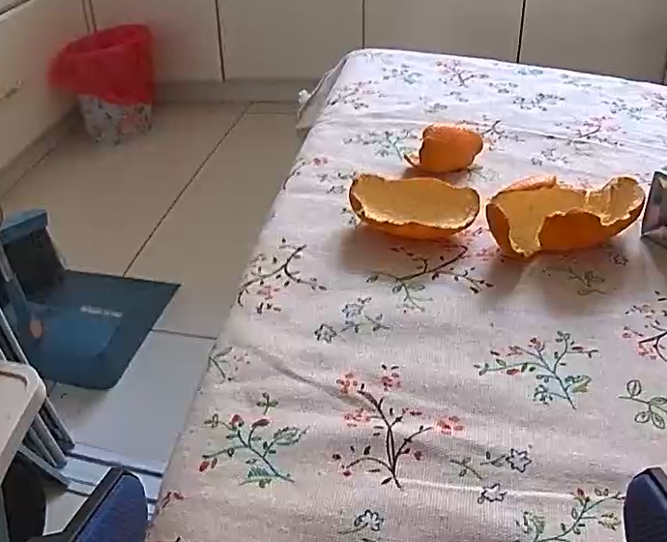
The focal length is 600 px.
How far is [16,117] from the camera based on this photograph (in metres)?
1.220

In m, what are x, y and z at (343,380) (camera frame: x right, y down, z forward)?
(0.004, 0.045, 0.241)

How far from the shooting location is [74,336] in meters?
0.796

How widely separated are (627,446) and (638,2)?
4.241ft

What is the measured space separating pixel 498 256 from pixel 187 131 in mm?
1261

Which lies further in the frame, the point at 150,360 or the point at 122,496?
the point at 150,360

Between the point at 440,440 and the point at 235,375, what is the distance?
0.088 metres

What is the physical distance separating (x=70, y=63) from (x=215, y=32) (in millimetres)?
374

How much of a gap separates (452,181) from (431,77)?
0.180 meters

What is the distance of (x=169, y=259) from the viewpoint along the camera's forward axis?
102.9 centimetres

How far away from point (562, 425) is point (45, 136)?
4.760 feet

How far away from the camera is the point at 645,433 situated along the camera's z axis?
212mm

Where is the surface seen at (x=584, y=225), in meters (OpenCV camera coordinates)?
(0.128, -0.025, 0.287)

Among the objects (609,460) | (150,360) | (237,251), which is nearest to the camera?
(609,460)

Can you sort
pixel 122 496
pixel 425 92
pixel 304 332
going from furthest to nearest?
pixel 425 92
pixel 304 332
pixel 122 496

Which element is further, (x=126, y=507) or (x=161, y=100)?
(x=161, y=100)

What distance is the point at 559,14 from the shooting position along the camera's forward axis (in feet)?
3.978

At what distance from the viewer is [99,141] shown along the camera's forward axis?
1.404 meters

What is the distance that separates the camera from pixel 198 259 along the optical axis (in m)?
1.026

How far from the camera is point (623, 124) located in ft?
1.474

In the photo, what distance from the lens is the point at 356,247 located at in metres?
0.316

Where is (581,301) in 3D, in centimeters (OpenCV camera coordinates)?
(12.3, 1.4, 27.9)

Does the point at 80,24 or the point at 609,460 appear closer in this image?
the point at 609,460
